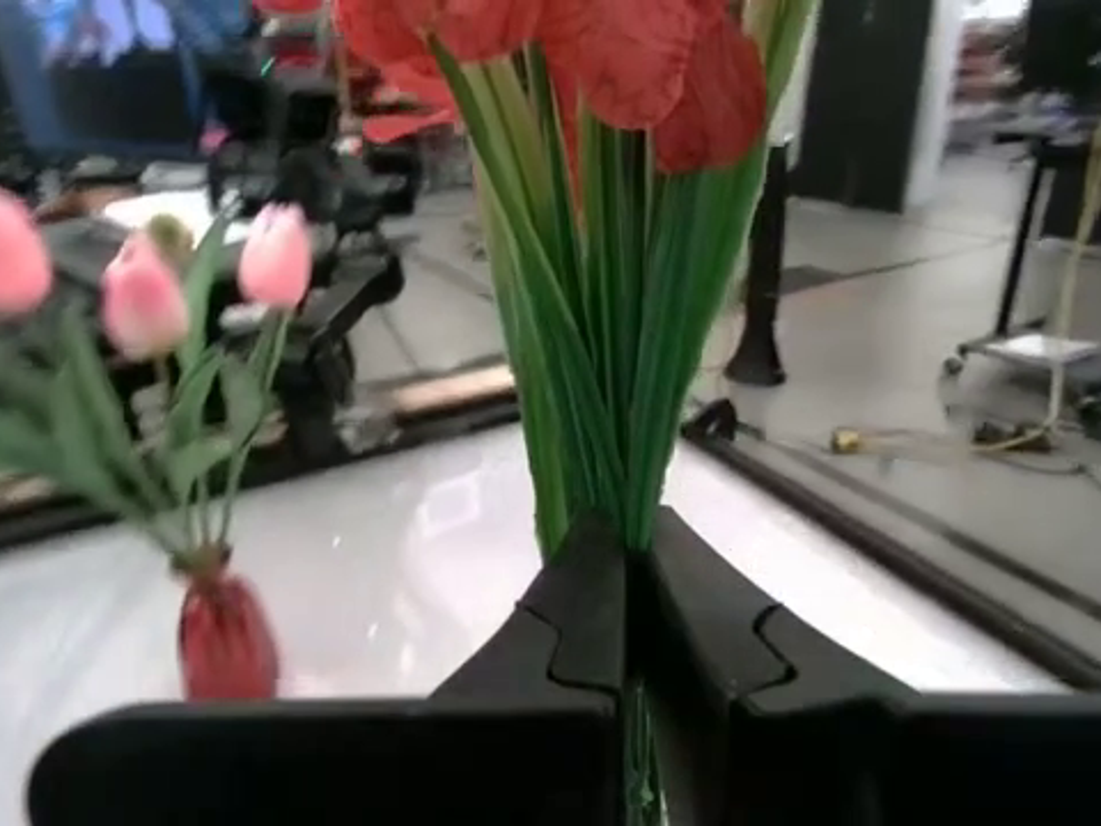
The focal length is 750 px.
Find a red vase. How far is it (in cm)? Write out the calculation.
Location: (228, 643)
Opposite edges: (180, 634), (271, 634)
Apparent size = 271 - 180 = 91 px
Physical size ≈ 5.7 cm
Distance = focal length · physical size / apparent size = 750 · 5.7 / 91 = 47.0 cm
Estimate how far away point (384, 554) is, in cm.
66.5
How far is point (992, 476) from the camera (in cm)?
276.2
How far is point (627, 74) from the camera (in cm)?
8.6
